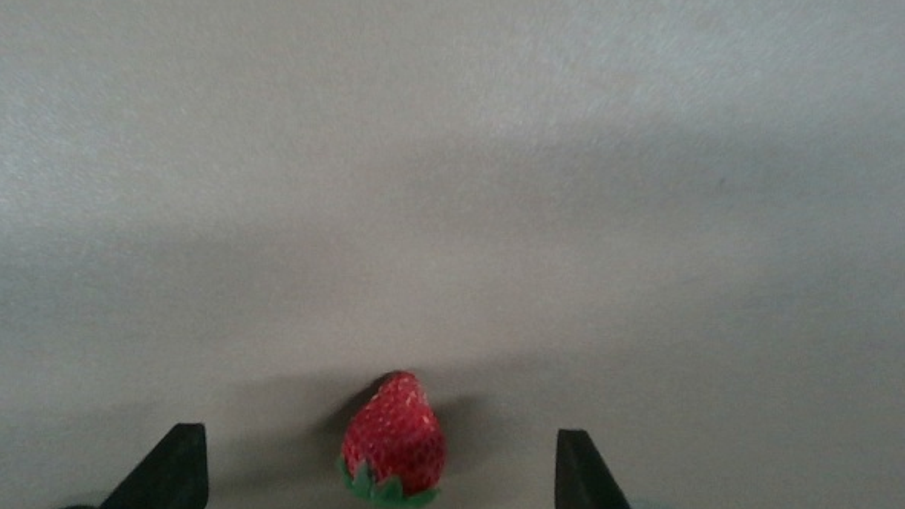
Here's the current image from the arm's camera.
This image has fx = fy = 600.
Distance from the fingertips to the strawberry seen at (392, 454): 4 mm.
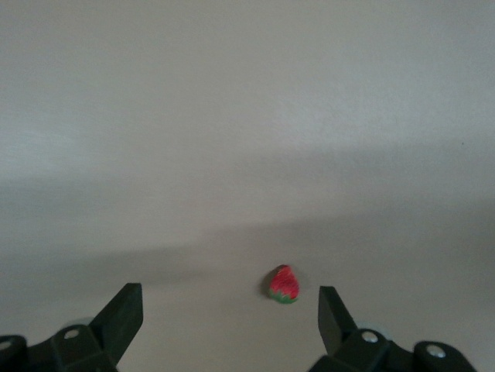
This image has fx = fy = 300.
Distance from the fingertips to the strawberry seen at (284, 286): 147 mm.
